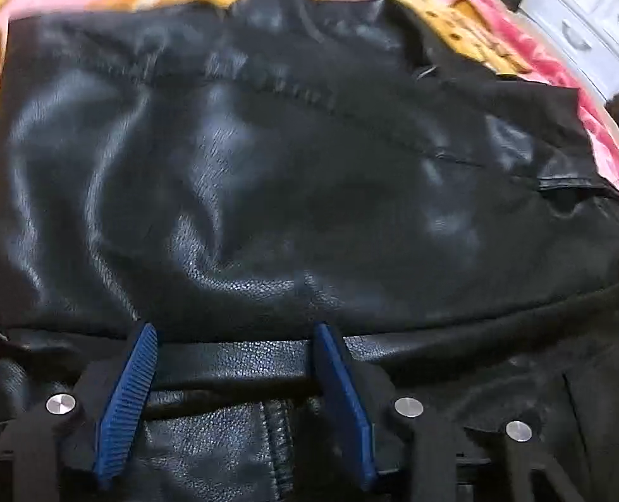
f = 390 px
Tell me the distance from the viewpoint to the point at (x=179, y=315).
10.8 centimeters
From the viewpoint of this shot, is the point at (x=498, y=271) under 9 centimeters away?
Nope
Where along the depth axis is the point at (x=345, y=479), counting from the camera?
12.0 centimeters
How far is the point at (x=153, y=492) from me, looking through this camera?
9.9 centimeters
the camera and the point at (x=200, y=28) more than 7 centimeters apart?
Yep
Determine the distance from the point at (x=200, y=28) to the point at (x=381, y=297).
14.0 centimeters
